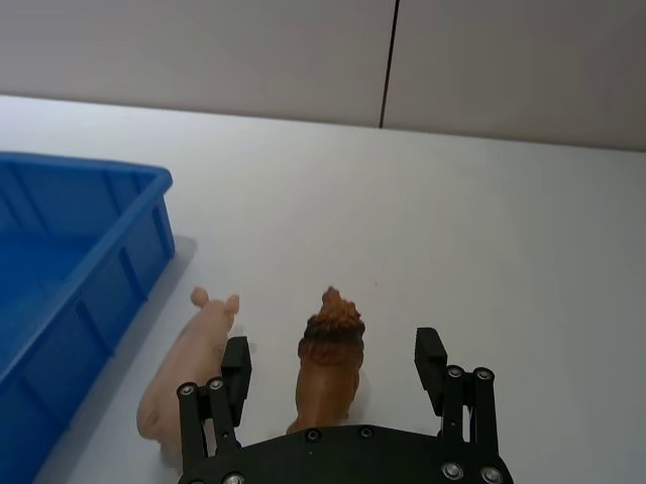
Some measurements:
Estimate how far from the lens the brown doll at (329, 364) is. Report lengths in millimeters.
The depth is 199 millimeters.

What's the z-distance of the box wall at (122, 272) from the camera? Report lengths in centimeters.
About 25.5 centimeters from the camera.

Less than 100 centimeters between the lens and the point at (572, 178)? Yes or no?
Yes.

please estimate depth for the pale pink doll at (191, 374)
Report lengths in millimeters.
I'd estimate 195 millimeters.

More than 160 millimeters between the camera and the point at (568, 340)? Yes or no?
Yes.

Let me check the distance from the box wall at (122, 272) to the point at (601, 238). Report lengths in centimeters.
They're about 40.3 centimeters apart.

